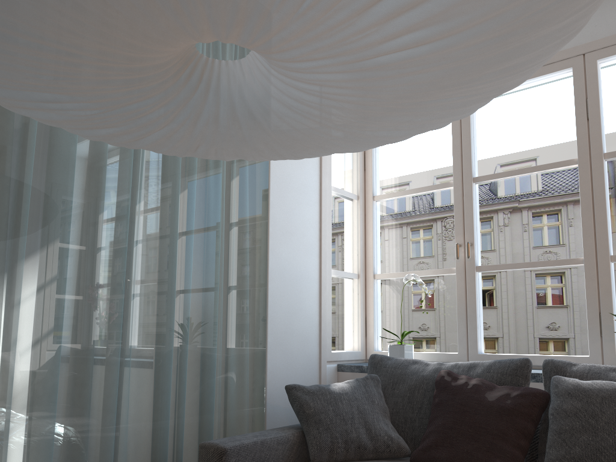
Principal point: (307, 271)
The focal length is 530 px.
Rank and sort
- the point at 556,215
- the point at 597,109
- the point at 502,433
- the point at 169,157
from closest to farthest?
1. the point at 502,433
2. the point at 169,157
3. the point at 597,109
4. the point at 556,215

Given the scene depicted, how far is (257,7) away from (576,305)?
59489 millimetres

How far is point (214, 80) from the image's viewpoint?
112 cm

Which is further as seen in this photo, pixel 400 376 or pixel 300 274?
pixel 300 274

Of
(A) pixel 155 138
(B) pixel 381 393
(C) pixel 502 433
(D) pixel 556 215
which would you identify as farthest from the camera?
(D) pixel 556 215

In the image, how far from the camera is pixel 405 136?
1382 mm

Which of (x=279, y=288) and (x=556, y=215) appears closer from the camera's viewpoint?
(x=279, y=288)

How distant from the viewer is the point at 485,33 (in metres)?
0.89

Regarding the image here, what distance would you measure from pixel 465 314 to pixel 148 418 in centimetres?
185

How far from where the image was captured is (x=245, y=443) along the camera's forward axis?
2.11 metres

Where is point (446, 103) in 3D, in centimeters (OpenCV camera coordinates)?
(30, -36, 116)

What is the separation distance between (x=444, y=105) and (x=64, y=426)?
1.67m

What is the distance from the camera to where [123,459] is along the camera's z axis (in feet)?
6.83

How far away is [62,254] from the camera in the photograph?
195 cm

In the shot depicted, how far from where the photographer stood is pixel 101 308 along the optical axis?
2053 millimetres

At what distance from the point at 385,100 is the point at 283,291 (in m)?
1.89

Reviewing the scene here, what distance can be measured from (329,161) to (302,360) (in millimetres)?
1245

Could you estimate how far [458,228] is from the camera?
10.4 feet

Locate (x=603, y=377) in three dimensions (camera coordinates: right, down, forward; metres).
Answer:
(1.17, 0.42, 2.10)

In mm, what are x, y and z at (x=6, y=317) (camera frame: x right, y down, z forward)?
(-1012, 157, 1784)

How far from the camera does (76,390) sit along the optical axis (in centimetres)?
195

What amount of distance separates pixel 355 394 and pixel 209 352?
2.32ft

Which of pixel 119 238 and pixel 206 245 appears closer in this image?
pixel 119 238
